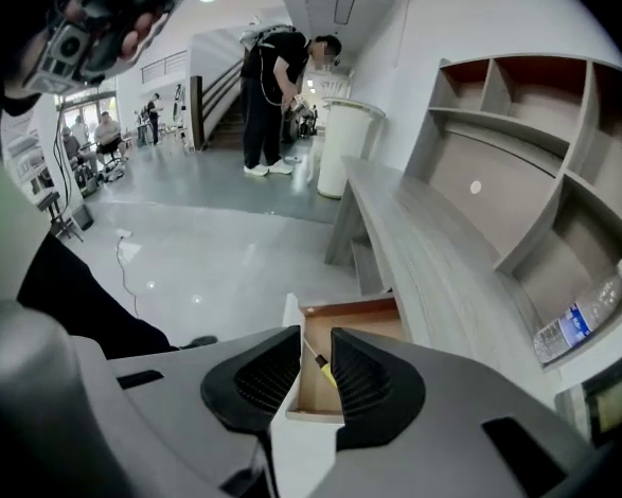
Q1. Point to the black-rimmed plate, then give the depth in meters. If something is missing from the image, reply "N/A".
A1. N/A

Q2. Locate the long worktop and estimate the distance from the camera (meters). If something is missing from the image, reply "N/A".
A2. (x=430, y=262), 0.215 m

